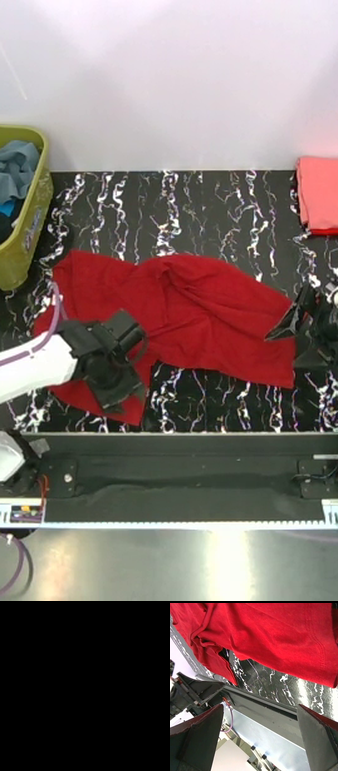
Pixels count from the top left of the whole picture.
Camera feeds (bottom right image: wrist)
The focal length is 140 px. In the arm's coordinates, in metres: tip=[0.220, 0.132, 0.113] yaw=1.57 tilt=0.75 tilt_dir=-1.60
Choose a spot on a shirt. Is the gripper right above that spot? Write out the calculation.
Shirt: at (281, 641)
Where the gripper would land: (307, 662)
Offset right in the picture ≈ -0.043 m
Offset up in the picture ≈ 0.020 m
Picture right, in the arm's axes = (cos(yaw), sin(yaw)) = (cos(1.57), sin(1.57)) = (0.001, 1.000)
Picture up, in the arm's axes = (-sin(yaw), cos(yaw)) = (-1.000, 0.001)
Move = offset right × picture right + offset up × picture up = -0.043 × (0.001, 1.000) + 0.020 × (-1.000, 0.001) = (-0.020, -0.043) m
New position = tip + move = (0.220, 0.132) + (-0.020, -0.043) = (0.200, 0.089) m
Length of the move = √((-0.020)² + (-0.043)²) = 0.047 m
Lined up (within 0.02 m)? 0.047 ≥ 0.02, so no
